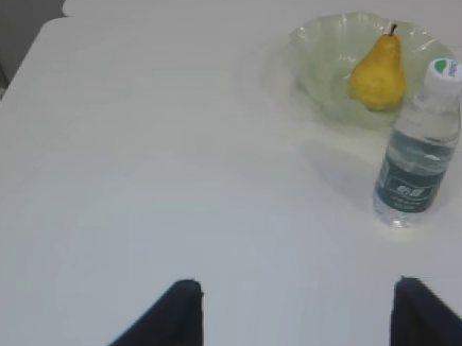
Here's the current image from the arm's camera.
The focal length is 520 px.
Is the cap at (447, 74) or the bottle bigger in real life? The bottle
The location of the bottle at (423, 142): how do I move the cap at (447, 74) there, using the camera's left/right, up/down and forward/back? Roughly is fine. 0.01 m left, 0.05 m down and 0.03 m forward
